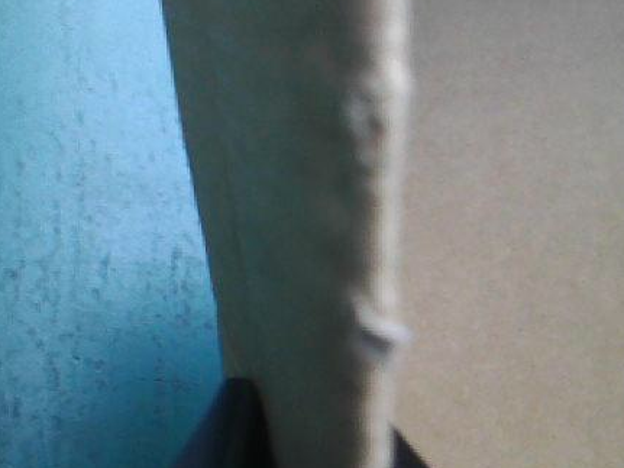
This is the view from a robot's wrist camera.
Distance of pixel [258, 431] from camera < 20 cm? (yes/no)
yes
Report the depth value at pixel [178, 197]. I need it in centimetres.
35.4
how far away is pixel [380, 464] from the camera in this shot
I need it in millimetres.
87
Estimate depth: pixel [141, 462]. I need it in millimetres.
312
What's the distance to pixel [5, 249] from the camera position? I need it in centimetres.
31.9
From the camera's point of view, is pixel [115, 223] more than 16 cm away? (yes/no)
yes
